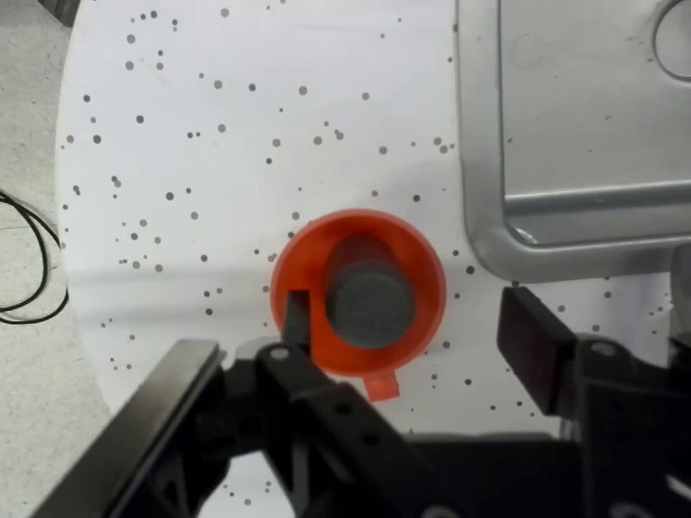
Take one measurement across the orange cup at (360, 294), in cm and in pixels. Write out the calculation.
Actual span ≈ 5.8 cm
Edges: (283, 249), (432, 337)
Apparent span = √((432 − 283)² + (337 − 249)²) = 173 px
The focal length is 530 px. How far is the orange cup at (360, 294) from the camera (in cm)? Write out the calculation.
Distance = focal length × actual span ÷ apparent span = 530 × 5.8 ÷ 173 = 17.8 cm
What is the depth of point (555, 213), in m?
0.25
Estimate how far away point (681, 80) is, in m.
0.26
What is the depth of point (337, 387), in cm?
10.1
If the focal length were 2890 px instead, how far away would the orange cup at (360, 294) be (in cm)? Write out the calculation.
Distance = focal length × actual span ÷ apparent span = 2890 × 5.8 ÷ 173 = 96.9 cm
